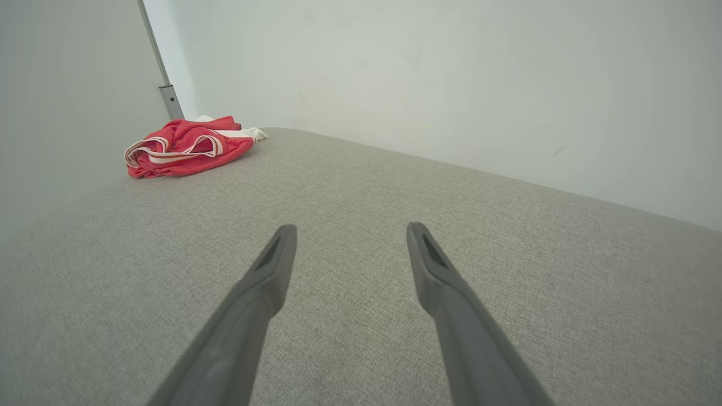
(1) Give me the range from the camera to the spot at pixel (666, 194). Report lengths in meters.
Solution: Around 0.41m.
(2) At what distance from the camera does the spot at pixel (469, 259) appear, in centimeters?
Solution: Looks like 23cm.
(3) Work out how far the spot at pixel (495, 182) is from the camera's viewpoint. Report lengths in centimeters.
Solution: 35cm or so.
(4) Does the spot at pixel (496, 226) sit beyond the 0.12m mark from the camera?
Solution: yes
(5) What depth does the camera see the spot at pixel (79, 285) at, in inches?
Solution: It's roughly 10in from the lens.
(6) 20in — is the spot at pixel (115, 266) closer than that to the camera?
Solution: yes
